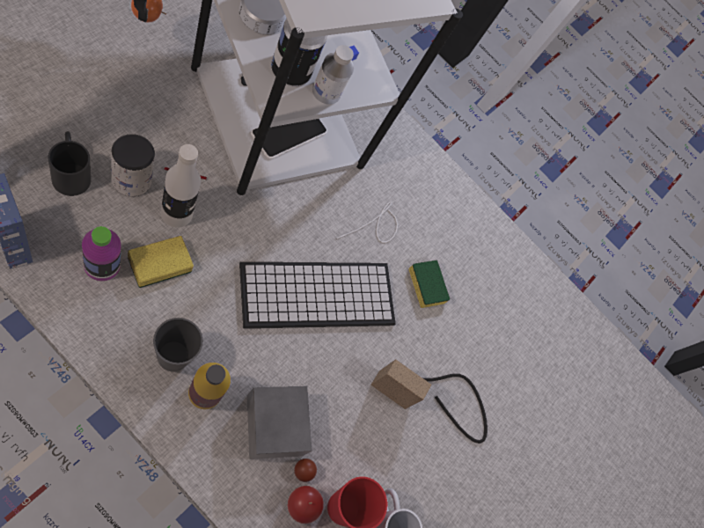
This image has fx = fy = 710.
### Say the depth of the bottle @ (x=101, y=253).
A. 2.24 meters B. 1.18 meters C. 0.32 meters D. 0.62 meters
B. 1.18 meters

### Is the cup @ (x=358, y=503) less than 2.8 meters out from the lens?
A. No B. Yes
B. Yes

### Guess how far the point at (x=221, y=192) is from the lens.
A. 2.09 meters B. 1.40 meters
B. 1.40 meters

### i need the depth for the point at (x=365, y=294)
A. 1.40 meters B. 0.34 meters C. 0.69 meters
A. 1.40 meters

